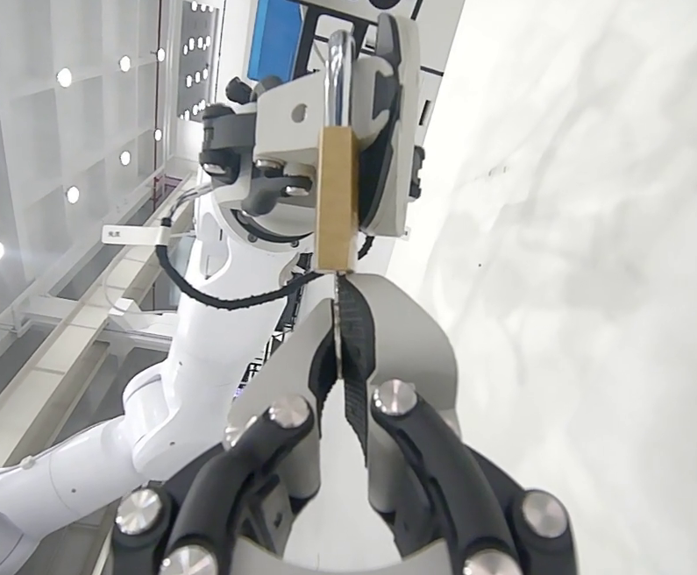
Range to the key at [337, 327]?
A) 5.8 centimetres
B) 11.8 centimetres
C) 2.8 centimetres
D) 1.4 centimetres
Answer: B) 11.8 centimetres
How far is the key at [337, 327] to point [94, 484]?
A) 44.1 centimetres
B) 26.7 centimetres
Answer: A) 44.1 centimetres
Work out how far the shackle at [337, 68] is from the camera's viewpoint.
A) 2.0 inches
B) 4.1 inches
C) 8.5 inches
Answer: B) 4.1 inches
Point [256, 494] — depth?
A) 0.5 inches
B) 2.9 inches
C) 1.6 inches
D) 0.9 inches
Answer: B) 2.9 inches
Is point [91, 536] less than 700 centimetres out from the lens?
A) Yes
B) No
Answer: A) Yes
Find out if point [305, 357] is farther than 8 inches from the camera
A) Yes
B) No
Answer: B) No
